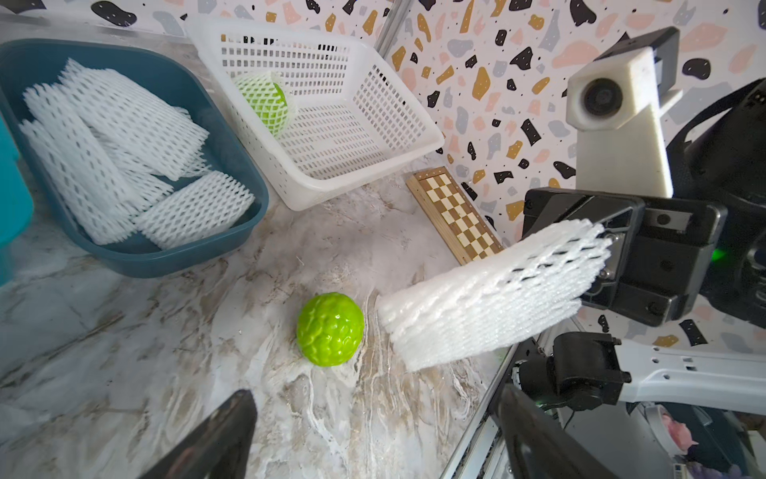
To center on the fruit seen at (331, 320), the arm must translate left.
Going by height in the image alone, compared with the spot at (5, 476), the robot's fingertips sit higher.
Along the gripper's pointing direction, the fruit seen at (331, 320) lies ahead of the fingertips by 150 millimeters.
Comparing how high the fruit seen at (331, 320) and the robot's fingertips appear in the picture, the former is higher.
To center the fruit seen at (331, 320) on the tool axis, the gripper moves 48 millimeters to the left and 95 millimeters down.
